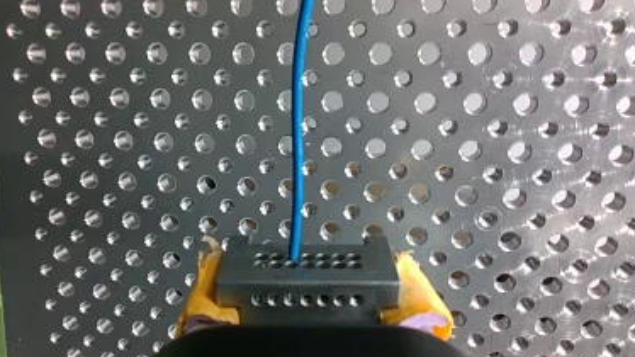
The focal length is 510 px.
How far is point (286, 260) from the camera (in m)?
0.120
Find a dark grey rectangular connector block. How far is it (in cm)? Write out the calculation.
Position in the image: (333, 288)
Edges: (218, 280), (398, 280)
Size in pixels = 398 - 218 = 180 px
True size ~ 4.0 cm
Depth = focal length * true size / size in pixels = 510 * 4.0 / 180 = 11.3 cm
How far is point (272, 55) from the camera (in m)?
0.224
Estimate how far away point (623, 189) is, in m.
0.217
